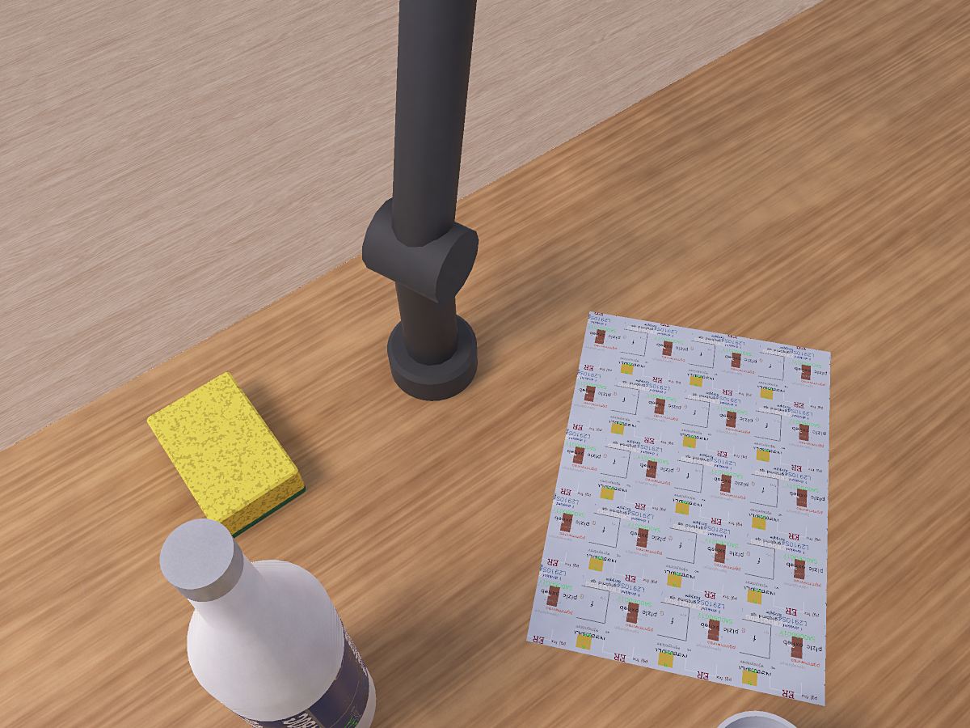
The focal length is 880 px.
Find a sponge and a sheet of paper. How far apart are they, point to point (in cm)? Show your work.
Sponge: at (227, 455), depth ≈ 67.8 cm
Sheet of paper: at (693, 509), depth ≈ 68.9 cm
Difference in the image plane ≈ 36.2 cm
Depth difference = 68.9 - 67.8 = 1.1 cm
Straight-line distance = √(difference in the image plane² + depth difference²) = √(36.2² + 1.1²) = 36.2 cm
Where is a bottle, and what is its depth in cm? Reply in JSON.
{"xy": [265, 635], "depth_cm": 41.5}
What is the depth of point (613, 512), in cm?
68.9
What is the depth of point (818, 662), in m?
0.627
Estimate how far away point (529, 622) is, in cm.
64.4
